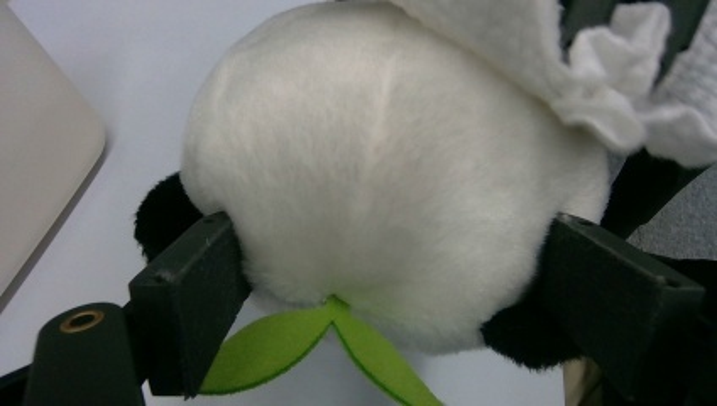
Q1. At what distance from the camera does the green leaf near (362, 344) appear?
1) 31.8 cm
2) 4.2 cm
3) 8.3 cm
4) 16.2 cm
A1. 3)

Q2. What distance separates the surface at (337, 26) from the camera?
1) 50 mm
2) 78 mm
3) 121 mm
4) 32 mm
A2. 2)

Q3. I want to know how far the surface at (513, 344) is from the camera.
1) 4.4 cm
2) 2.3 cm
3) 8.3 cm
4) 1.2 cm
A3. 3)

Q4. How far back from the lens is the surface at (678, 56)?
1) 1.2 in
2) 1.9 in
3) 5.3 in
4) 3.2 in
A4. 4)

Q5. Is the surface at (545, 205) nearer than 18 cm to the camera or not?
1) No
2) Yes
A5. 2)

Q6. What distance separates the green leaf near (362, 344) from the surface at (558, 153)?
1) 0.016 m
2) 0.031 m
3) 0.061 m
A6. 3)

